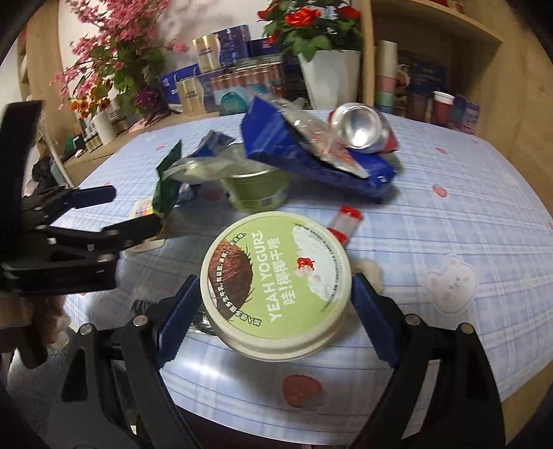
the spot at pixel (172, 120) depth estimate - 30 inches
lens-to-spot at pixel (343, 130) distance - 8 inches
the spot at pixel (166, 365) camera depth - 5 inches
